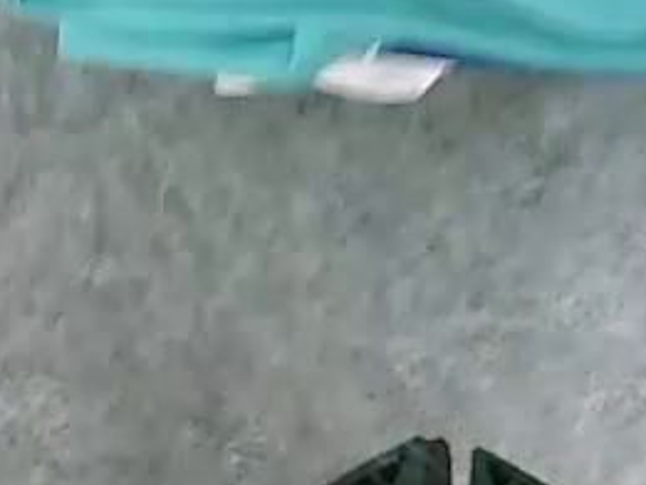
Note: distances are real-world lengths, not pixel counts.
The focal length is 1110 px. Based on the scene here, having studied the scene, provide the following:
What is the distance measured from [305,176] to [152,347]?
54 mm

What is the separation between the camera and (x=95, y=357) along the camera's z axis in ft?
0.90

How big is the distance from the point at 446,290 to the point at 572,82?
0.06 metres

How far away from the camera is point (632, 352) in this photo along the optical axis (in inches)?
10.75

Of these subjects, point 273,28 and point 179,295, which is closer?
point 273,28

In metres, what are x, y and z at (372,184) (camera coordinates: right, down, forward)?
(0.012, -0.014, 0.270)

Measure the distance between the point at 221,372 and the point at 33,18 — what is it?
0.09 meters

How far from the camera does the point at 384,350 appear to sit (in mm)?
272

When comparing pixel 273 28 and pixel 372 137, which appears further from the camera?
pixel 372 137

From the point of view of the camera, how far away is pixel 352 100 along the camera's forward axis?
0.883 feet

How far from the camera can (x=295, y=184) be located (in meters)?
0.27

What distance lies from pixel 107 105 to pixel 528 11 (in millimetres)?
106

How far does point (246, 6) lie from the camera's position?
0.21m

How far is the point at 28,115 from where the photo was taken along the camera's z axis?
0.27m

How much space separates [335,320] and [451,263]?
3.1cm

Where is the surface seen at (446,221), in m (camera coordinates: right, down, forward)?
(0.030, -0.005, 0.271)

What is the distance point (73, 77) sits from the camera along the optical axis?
0.27 metres

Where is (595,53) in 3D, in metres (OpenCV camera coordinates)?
(0.054, -0.038, 0.221)

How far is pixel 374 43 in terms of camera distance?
0.22m

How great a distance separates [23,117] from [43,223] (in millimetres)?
24
